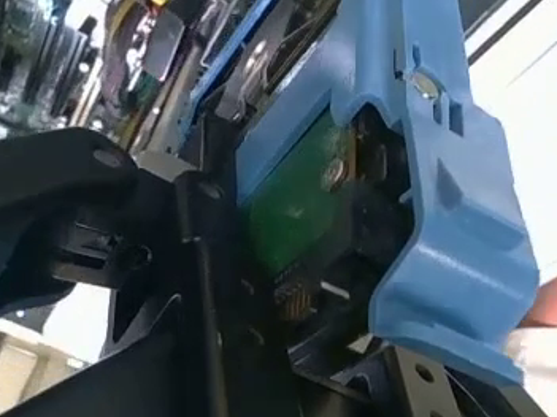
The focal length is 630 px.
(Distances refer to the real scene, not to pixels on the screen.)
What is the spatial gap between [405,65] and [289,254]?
0.036 metres

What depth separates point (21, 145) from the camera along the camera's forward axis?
95mm

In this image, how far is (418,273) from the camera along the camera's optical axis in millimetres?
84

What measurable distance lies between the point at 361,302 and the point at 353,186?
0.018 m

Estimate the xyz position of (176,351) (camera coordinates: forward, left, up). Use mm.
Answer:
(83, 13, -19)

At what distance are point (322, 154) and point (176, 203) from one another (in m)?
0.027

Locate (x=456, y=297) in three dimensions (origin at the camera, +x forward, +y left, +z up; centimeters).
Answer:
(8.6, -2.4, -1.2)

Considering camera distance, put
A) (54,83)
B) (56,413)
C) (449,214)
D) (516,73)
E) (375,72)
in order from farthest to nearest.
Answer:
(54,83) > (516,73) > (375,72) > (449,214) > (56,413)

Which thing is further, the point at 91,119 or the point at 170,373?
the point at 91,119

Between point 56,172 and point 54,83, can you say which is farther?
point 54,83

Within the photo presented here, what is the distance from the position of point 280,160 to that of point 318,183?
1.7 centimetres

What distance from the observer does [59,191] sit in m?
0.092

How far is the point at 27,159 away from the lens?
0.093 meters

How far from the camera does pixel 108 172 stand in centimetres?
10.1

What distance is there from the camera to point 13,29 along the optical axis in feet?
1.362

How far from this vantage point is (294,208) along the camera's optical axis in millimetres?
110

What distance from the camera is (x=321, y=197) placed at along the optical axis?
104 millimetres

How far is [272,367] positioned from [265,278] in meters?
0.020

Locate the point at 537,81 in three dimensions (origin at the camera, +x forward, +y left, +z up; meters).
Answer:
(0.397, -0.160, 0.079)

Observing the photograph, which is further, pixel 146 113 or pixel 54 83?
pixel 54 83

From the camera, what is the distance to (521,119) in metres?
0.420

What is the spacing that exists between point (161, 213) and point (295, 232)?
24 millimetres

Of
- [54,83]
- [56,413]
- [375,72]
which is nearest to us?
[56,413]
